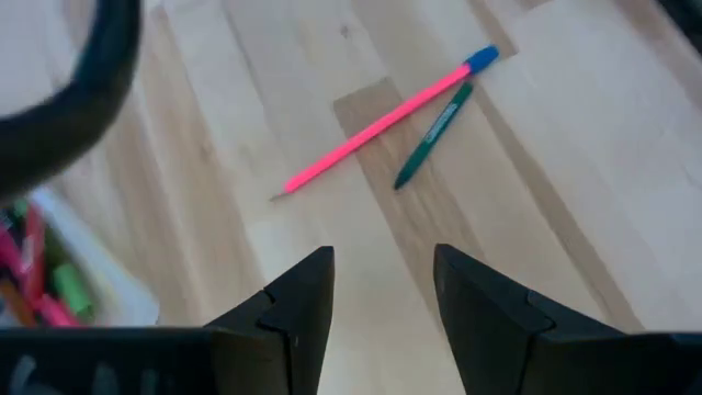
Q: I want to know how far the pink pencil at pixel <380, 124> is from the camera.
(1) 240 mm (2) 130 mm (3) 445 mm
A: 1
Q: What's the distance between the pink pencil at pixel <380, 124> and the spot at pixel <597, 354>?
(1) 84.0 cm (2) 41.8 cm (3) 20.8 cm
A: 3
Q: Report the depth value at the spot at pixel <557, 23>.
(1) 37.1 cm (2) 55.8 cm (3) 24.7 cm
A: 3
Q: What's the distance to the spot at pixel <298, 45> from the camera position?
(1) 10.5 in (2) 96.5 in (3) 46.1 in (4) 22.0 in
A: 1
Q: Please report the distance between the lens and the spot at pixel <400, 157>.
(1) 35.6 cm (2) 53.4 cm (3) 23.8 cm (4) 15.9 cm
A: 3
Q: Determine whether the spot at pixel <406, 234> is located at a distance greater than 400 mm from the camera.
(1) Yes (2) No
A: 2
